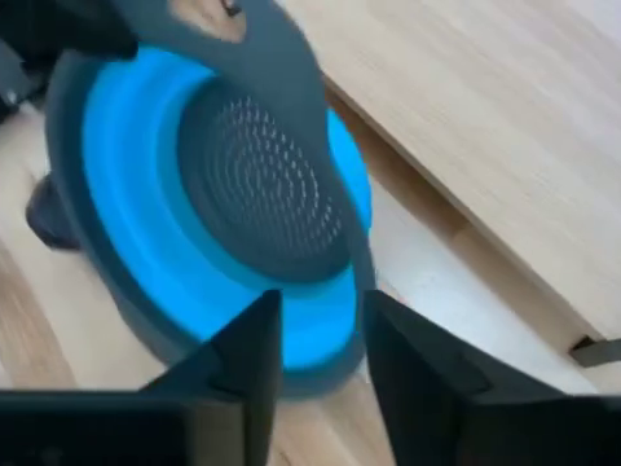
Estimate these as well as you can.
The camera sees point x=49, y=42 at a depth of 15 centimeters.
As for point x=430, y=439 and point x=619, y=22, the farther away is point x=619, y=22.
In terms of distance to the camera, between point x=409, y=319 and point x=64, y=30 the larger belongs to point x=64, y=30.
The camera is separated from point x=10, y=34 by 15 centimeters.
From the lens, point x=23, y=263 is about 34 centimeters away.
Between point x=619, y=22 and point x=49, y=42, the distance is 31 centimeters.
